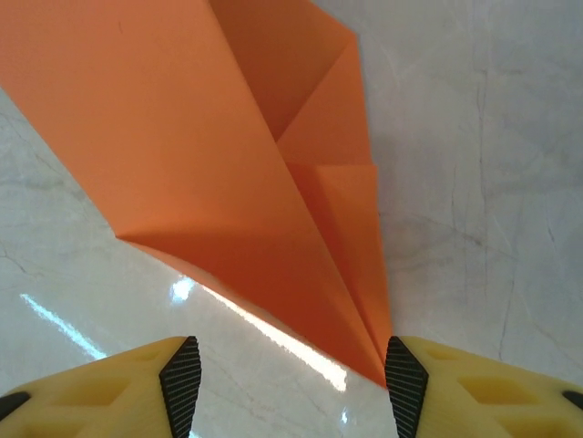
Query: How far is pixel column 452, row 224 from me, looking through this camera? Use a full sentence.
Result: The distance from the camera to pixel column 452, row 224 is 13 cm.
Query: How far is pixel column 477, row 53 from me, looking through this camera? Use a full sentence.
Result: The distance from the camera to pixel column 477, row 53 is 12 cm.
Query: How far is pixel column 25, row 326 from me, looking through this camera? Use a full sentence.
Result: The distance from the camera to pixel column 25, row 326 is 17 cm.
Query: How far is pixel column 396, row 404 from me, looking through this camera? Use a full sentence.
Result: The distance from the camera to pixel column 396, row 404 is 9 cm.
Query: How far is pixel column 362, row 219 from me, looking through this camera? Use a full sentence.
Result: The distance from the camera to pixel column 362, row 219 is 13 cm.
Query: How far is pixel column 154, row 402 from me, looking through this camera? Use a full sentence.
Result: The distance from the camera to pixel column 154, row 402 is 7 cm.
